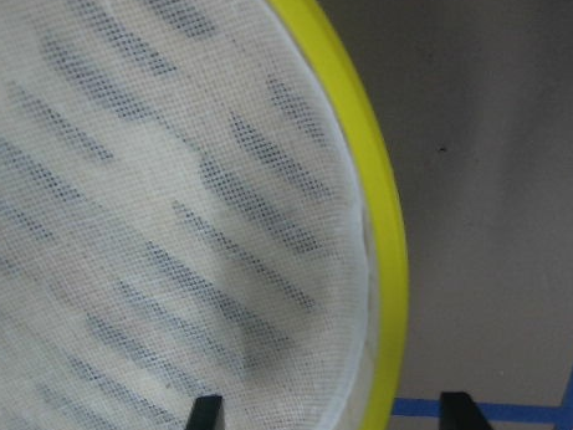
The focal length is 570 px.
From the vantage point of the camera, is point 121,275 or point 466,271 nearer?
point 121,275

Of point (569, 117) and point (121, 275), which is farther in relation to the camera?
point (569, 117)

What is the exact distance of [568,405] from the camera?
287mm

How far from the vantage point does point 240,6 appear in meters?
0.13

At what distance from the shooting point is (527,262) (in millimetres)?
260

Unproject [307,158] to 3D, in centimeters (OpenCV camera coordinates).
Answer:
(0.5, -1.4, 14.5)

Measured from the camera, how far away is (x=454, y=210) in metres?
0.25

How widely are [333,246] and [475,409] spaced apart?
5.4 centimetres

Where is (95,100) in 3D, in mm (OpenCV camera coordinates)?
(-48, -29, 143)

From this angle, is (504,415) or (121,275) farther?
(504,415)

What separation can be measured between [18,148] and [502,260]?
0.20 metres

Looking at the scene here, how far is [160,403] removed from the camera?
17.2cm

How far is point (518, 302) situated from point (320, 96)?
0.18m

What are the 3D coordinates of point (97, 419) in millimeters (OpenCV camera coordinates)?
(-56, 61, 173)

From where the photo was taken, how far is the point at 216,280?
161mm

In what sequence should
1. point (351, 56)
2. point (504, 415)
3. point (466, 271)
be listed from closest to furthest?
point (351, 56) < point (466, 271) < point (504, 415)

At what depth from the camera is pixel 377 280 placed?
13.3 cm

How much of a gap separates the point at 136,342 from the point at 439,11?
16.5cm

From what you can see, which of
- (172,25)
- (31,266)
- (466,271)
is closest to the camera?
(172,25)

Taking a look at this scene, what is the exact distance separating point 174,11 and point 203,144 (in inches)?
1.29

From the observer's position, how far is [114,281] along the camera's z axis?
0.522ft

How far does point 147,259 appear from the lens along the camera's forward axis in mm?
158
